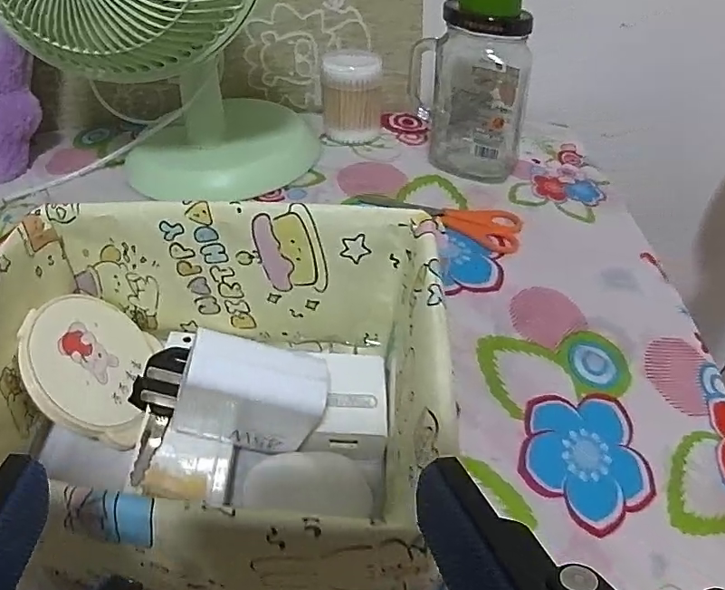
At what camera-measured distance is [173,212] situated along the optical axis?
244mm

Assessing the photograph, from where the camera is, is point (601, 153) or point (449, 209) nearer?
point (449, 209)

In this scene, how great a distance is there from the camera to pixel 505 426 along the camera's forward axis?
0.280 metres

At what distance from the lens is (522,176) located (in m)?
0.473

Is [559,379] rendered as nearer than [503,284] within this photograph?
Yes

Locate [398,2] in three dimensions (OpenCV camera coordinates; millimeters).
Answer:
(49, -285, 497)

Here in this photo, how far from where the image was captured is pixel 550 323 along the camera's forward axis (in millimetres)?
339

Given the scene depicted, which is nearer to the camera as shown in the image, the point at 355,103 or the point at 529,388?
the point at 529,388

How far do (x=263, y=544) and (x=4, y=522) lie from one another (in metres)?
0.074

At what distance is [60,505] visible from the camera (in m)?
0.131

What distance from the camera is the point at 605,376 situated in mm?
309

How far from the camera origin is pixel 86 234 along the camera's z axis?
0.249 meters

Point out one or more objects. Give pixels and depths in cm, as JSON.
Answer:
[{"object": "yellow cartoon-print fabric basket", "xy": [281, 571], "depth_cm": 14.6}, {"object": "round cream case", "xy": [82, 372], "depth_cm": 23.4}, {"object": "cotton-swab jar", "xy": [351, 97], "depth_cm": 47.3}, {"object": "white plug adapter", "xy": [254, 390], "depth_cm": 20.6}]

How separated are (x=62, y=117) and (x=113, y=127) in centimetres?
7.0

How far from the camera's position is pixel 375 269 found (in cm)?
26.0

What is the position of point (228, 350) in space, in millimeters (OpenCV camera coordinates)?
(-51, 21, 210)

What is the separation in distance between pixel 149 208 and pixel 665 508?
29.9 centimetres

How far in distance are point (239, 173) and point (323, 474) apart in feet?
0.886
